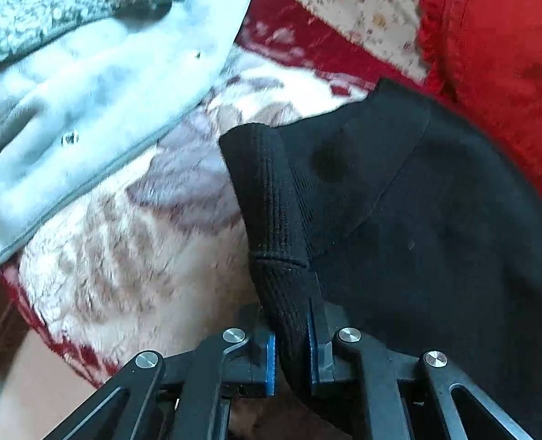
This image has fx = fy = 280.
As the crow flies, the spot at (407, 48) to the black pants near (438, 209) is 14.0 inches.
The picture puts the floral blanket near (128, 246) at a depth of 5.7 inches.
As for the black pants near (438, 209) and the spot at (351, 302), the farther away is the black pants near (438, 209).
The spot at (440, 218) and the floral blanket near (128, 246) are 7.3 inches apart.
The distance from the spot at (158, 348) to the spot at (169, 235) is 2.5 inches.
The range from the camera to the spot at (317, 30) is 11.3 inches.
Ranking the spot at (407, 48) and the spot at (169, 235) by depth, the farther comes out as the spot at (407, 48).
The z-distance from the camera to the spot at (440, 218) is 5.8 inches.
